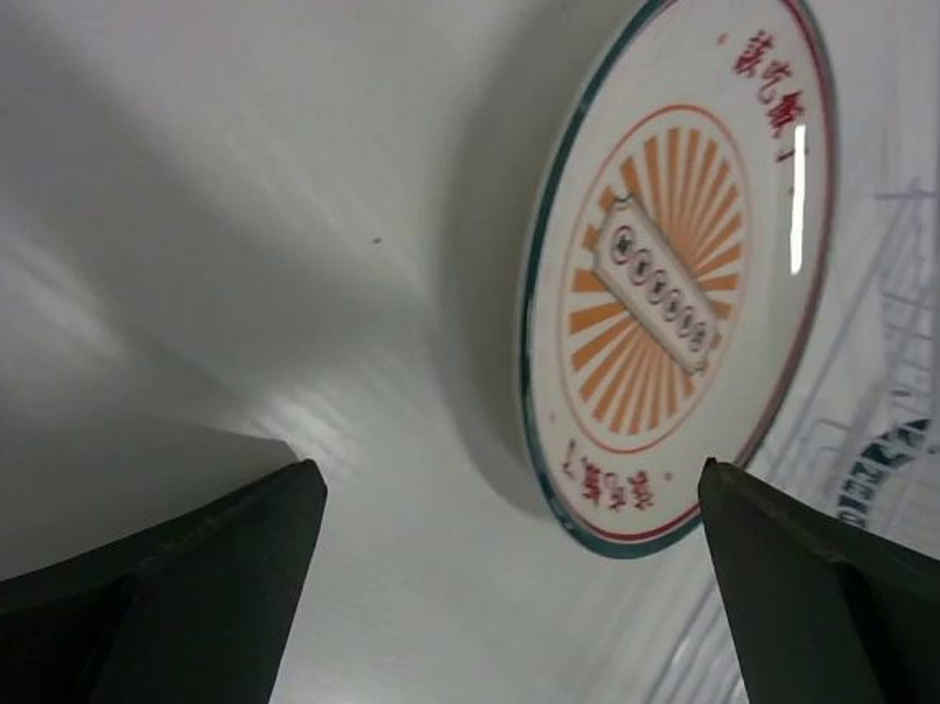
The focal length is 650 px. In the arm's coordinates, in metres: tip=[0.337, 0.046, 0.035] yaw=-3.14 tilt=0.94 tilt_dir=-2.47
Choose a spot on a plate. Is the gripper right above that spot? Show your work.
Plate: pixel (675, 270)
Going straight down, the gripper lands at: (412, 436)
Gap right in the picture ≈ 0.116 m
Gap up in the picture ≈ 0.031 m
Picture right, in the arm's axes = (cos(yaw), sin(yaw)) = (cos(-3.14), sin(-3.14)) = (-1.000, -0.002)
Picture up, in the arm's axes = (-sin(yaw), cos(yaw)) = (0.002, -1.000)
Move = gap right × picture right + gap up × picture up = 0.116 × (-1.000, -0.002) + 0.031 × (0.002, -1.000) = (-0.116, -0.031) m
New position = tip + move = (0.337, 0.046) + (-0.116, -0.031) = (0.221, 0.015) m
Length of the move = √((-0.116)² + (-0.031)²) = 0.120 m
Lined up (within 0.02 m)? 0.120 ≥ 0.02, so no
